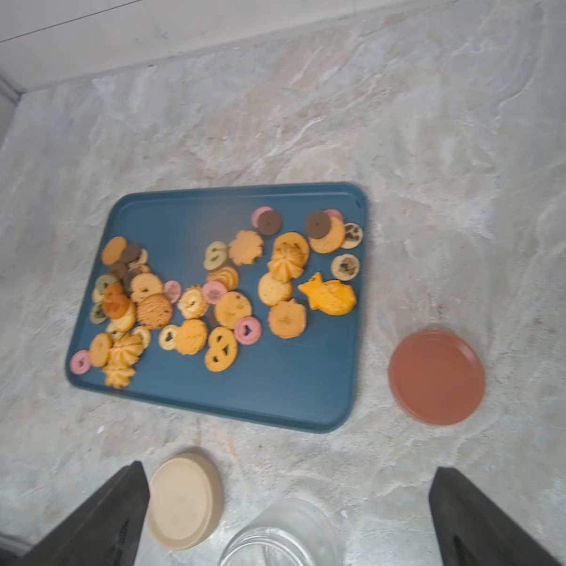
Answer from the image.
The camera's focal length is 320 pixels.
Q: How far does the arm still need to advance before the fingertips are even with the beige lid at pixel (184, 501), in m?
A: ~0.152 m
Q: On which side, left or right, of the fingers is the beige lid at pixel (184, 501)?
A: left
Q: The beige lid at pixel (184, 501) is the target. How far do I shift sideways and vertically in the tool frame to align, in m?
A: 0.112 m to the left; 0.244 m down
